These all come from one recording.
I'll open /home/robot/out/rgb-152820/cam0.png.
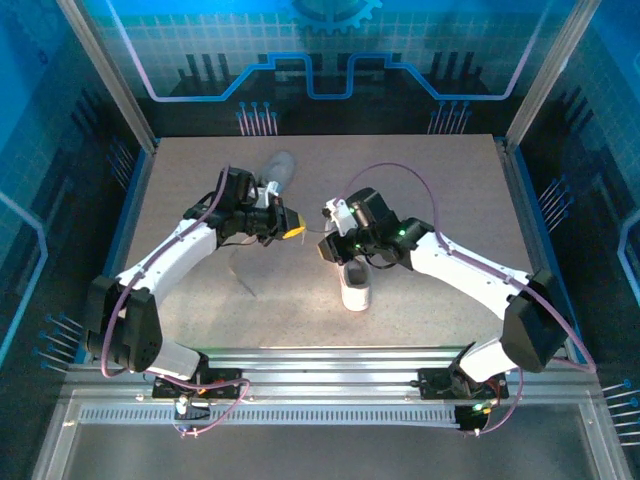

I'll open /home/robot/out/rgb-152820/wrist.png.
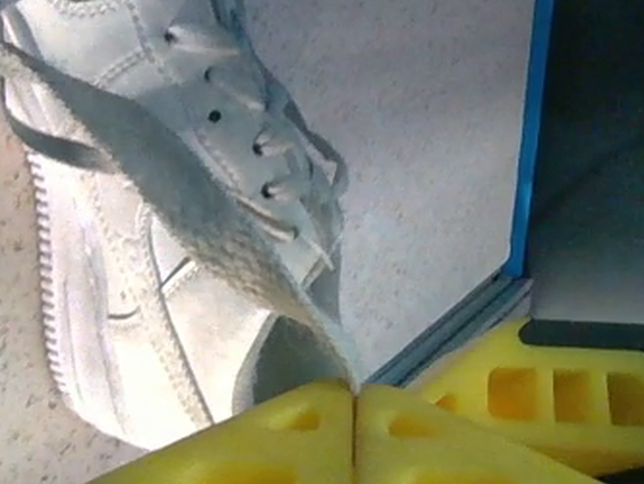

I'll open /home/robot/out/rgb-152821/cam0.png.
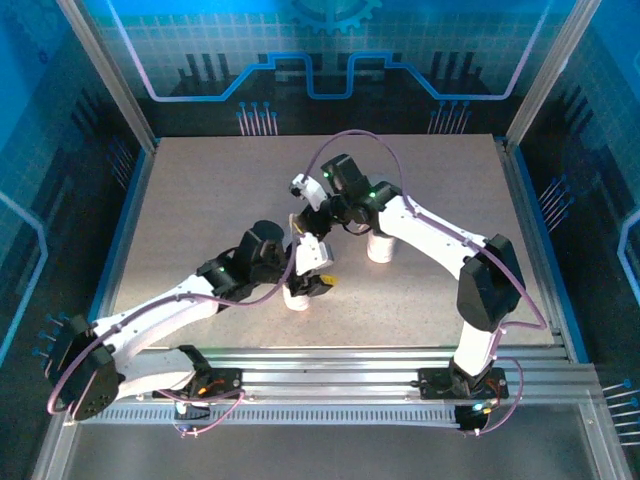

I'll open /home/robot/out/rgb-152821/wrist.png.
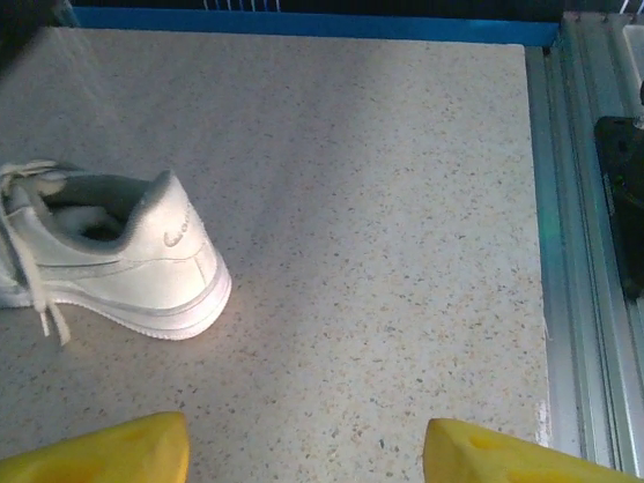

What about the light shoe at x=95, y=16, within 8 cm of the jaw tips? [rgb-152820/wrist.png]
no
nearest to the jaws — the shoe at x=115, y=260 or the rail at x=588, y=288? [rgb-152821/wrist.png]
shoe
